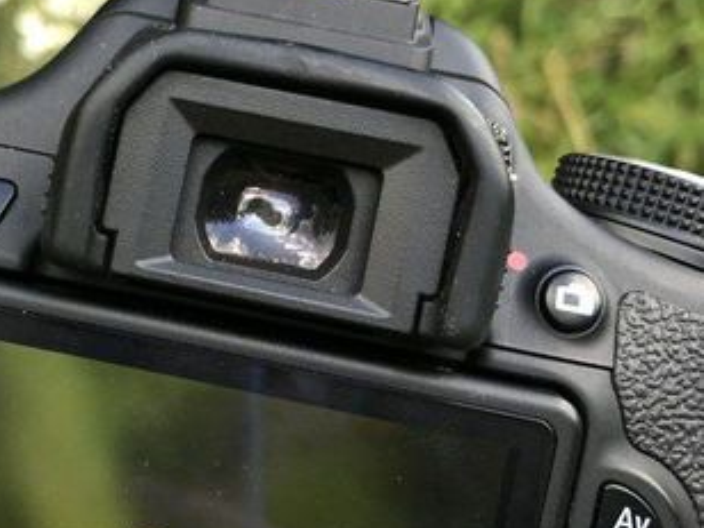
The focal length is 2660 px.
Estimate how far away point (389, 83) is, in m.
0.288
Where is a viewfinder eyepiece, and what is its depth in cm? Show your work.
Position in the image: (275, 211)
Endpoints: (202, 200), (348, 225)
Apparent size = √((348 - 202)² + (225 - 200)²) = 148 px
True size ≈ 1.7 cm
Depth = focal length · true size / apparent size = 2660 · 1.7 / 148 = 30.6 cm
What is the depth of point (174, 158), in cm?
29.1
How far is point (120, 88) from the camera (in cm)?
28.7
